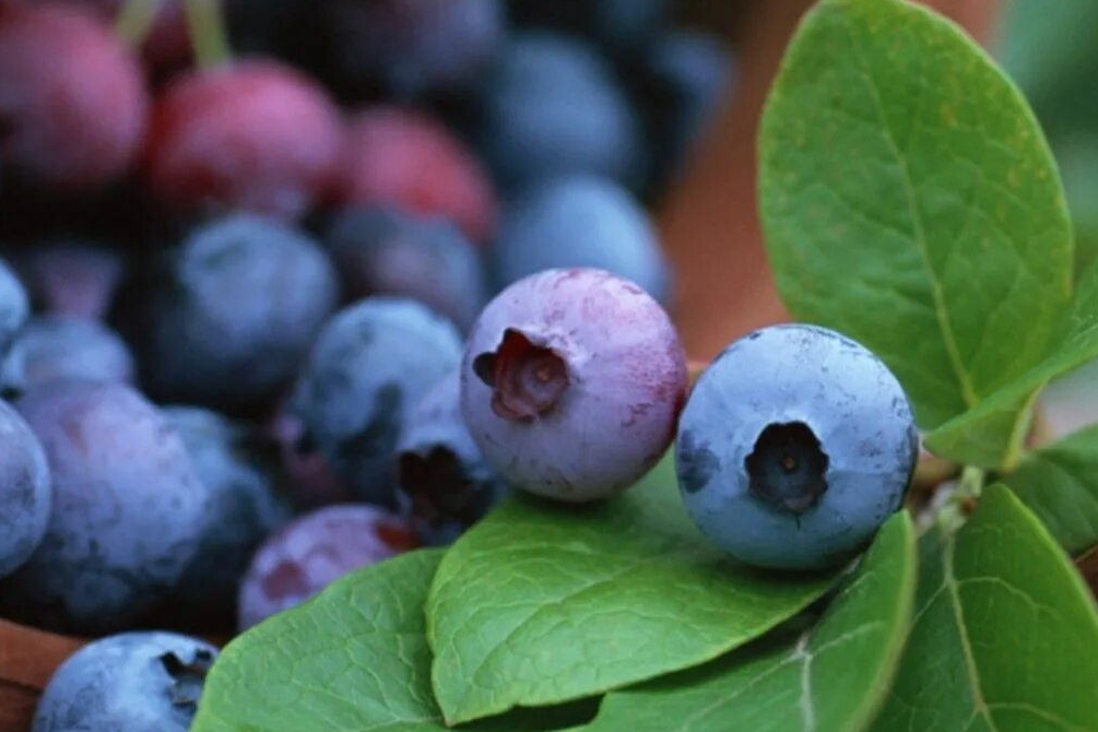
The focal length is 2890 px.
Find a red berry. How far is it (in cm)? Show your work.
Location: (244, 140)
Edge pixels: (148, 145), (342, 139)
Size in pixels = sqrt((342 - 148)^2 + (145 - 139)^2) = 194 px
Actual size ≈ 1.6 cm
Depth = focal length * actual size / size in pixels = 2890 * 1.6 / 194 = 23.8 cm
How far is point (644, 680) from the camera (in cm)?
16.0
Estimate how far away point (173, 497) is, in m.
0.190
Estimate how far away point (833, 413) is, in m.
0.164
